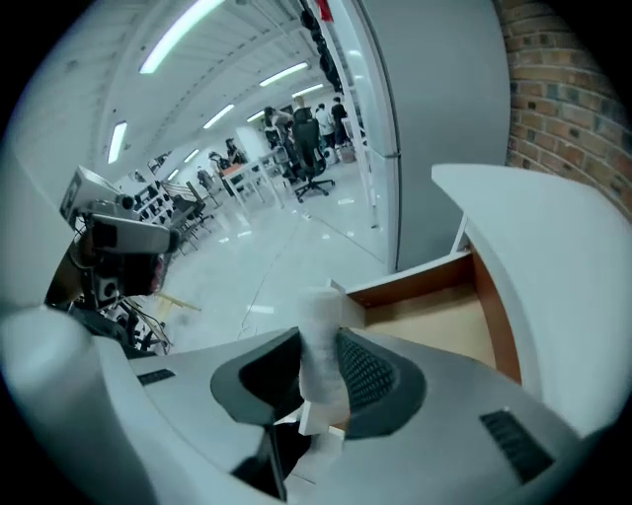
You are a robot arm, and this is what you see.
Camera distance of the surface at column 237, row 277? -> 1.45 m
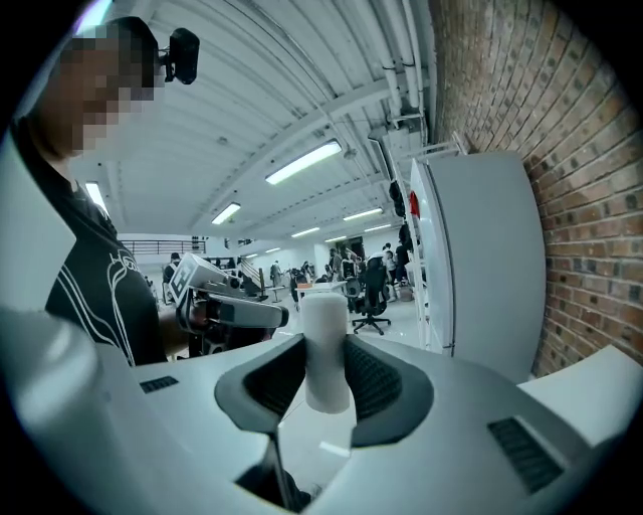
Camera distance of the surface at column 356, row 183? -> 3.15 m
